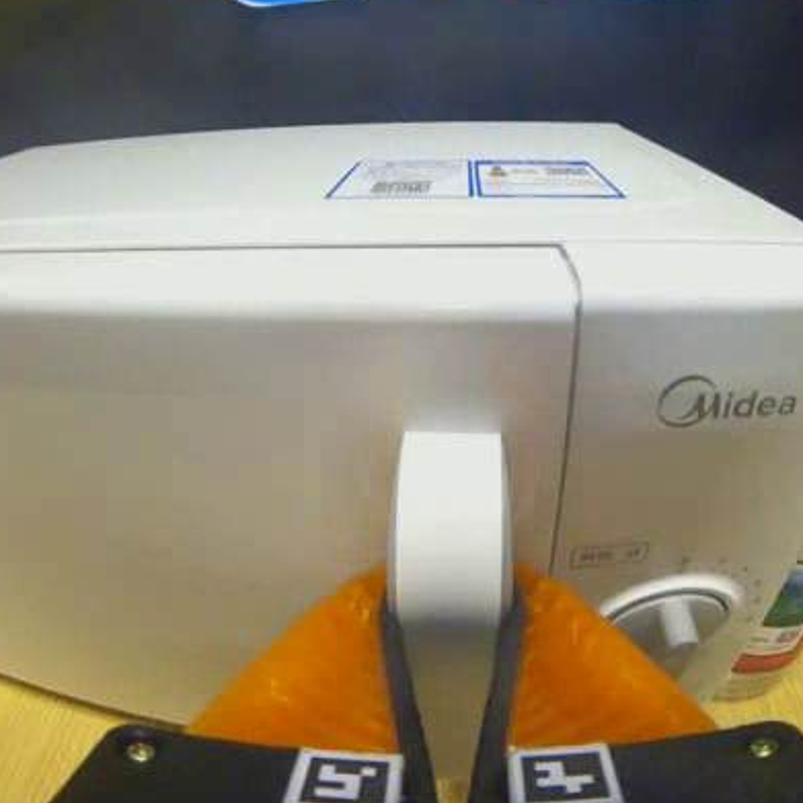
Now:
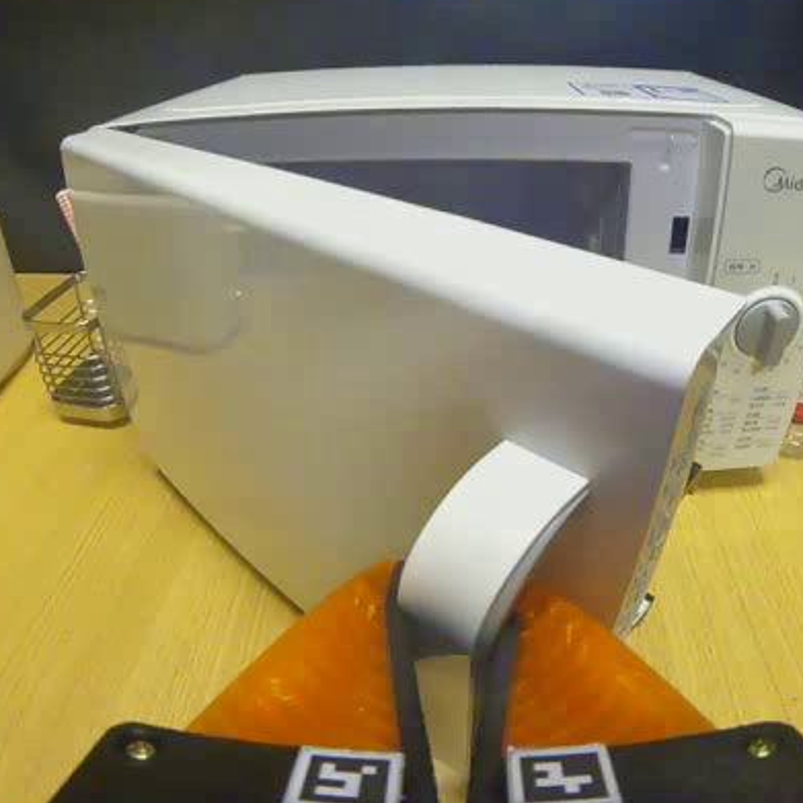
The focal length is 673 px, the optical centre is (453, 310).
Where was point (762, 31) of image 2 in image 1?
[734, 63]
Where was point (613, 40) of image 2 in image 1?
[521, 82]
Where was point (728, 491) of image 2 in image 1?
hidden
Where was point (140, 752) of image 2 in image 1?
on the gripper
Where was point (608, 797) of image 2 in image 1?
on the gripper
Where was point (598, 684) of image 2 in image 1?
on the gripper
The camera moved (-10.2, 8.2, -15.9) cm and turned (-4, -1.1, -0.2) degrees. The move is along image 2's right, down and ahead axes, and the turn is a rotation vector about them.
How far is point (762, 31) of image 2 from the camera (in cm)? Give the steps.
Same point in image 1: (734, 63)
Lens distortion: too large to triangulate
Depth by eye ≈ 55.7 cm
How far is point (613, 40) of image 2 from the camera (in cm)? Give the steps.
Same point in image 1: (521, 82)
Lens distortion: too large to triangulate
Depth by eye ≈ 58.9 cm
